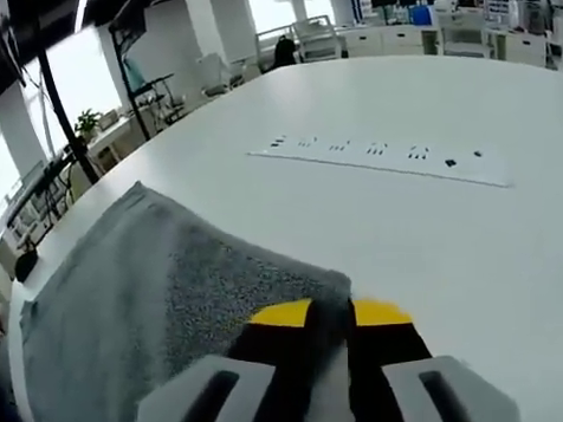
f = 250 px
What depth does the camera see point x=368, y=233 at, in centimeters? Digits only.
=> 16
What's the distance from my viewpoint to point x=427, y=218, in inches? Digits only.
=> 6
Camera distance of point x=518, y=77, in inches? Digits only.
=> 11
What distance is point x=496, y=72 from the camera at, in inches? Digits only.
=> 13
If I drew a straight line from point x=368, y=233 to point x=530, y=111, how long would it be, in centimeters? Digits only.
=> 31
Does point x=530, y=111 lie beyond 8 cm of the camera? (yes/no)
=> Yes
